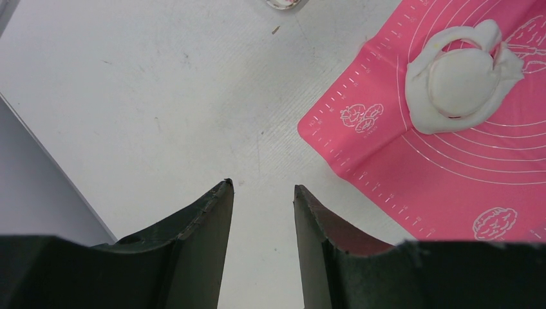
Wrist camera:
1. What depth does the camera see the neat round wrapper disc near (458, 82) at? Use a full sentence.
Judging by eye, the neat round wrapper disc near (458, 82) is 0.257 metres from the camera.
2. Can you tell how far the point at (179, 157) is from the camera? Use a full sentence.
The distance from the camera to the point at (179, 157) is 0.384 metres.
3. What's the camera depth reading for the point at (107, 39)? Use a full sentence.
The point at (107, 39) lies at roughly 0.394 metres from the camera.
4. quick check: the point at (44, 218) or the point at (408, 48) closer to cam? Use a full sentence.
From the camera's viewpoint, the closer of the point at (44, 218) and the point at (408, 48) is the point at (408, 48).
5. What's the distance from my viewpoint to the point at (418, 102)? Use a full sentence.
The range from the camera to the point at (418, 102) is 0.270 metres.
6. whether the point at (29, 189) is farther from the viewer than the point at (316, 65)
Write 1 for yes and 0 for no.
1
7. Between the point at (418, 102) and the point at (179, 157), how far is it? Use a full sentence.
The segment joining the point at (179, 157) and the point at (418, 102) has a length of 0.298 metres.
